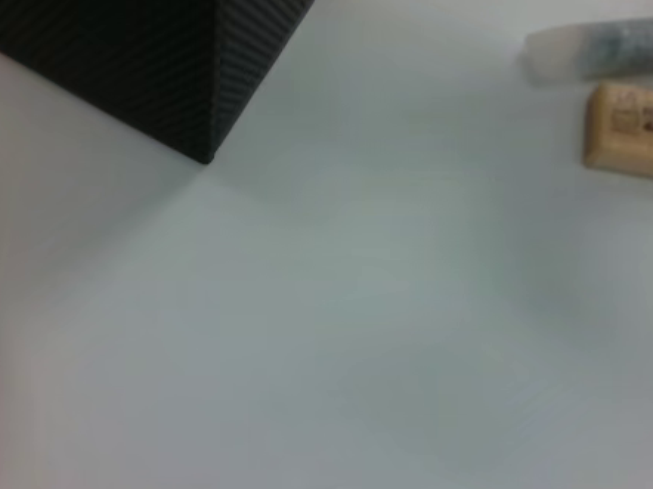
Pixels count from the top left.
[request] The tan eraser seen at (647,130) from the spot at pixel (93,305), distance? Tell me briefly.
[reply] approx 160 mm
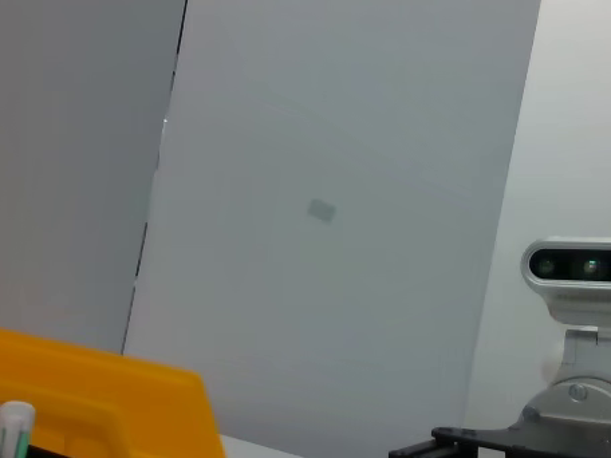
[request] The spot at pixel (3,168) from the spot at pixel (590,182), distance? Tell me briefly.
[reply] approx 2198 mm
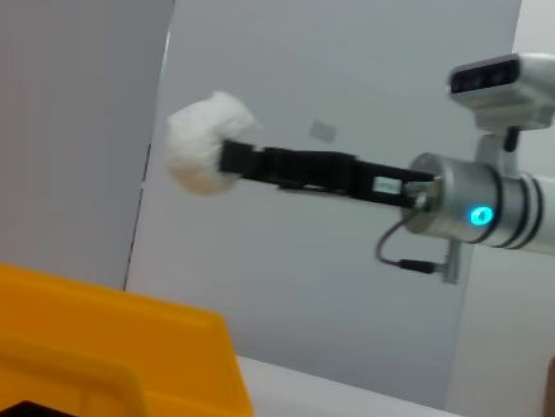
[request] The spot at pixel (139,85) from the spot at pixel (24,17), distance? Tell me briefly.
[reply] approx 221 mm
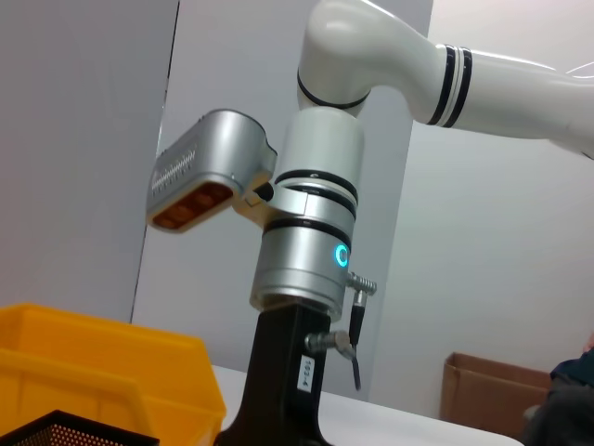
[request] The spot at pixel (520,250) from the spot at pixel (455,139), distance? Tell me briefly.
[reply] approx 567 mm
